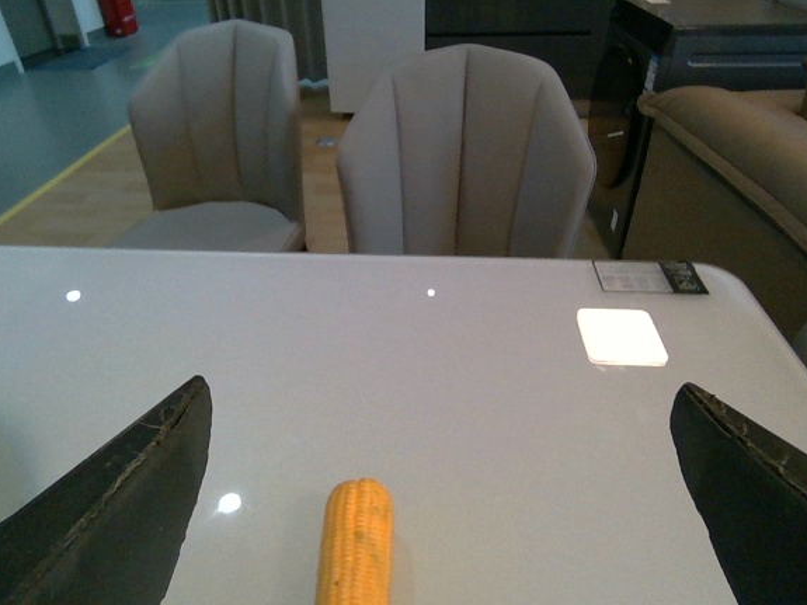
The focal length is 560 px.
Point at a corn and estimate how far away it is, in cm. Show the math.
Location: (355, 549)
Edge pixels: (322, 541), (391, 543)
Span in the image = sqrt((391 - 322)^2 + (543 - 541)^2) = 69 px
True span ≈ 4.8 cm
Depth = focal length * true span / span in the image = 560 * 4.8 / 69 = 39.0 cm
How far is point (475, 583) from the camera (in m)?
0.400
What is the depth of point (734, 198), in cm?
124.8
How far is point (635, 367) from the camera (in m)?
0.613
